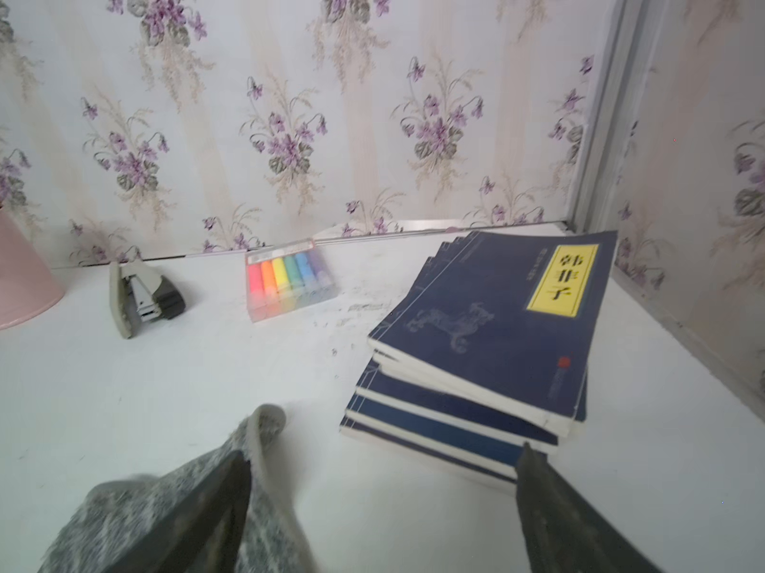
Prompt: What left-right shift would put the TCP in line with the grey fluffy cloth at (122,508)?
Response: left by 0.157m

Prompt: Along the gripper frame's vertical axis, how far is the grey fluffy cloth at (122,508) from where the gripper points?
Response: down by 0.117m

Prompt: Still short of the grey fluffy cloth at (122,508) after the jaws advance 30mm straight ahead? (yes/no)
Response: yes

